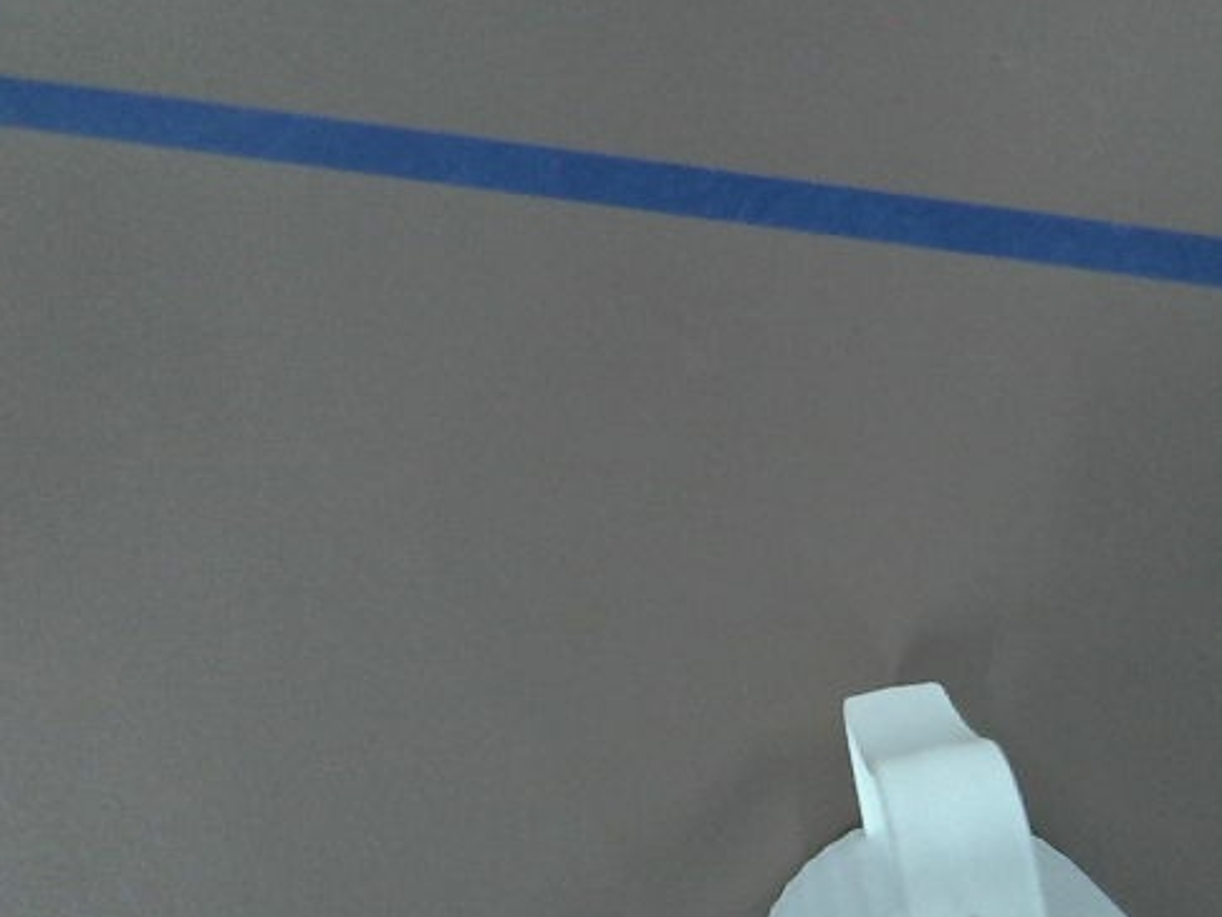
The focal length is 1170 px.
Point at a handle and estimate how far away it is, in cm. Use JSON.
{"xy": [937, 791], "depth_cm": 16.3}
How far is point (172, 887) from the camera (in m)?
0.246
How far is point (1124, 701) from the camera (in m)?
0.239
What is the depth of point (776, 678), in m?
0.240
